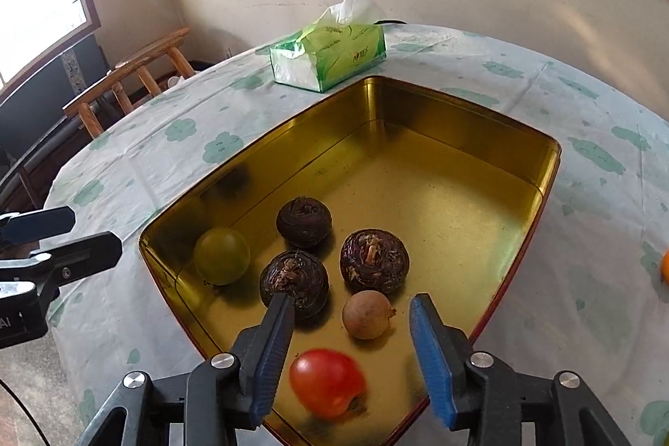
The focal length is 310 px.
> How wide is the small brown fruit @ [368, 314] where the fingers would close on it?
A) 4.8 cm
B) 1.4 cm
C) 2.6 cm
C
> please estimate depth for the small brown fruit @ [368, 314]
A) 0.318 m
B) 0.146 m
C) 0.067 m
B
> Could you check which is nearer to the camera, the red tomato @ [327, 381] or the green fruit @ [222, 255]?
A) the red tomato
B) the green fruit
A
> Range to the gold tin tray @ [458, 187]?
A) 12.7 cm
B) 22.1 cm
B
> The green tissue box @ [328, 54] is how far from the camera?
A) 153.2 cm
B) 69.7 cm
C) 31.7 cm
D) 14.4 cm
C
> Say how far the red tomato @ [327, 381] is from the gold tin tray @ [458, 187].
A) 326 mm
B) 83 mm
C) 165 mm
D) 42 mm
C
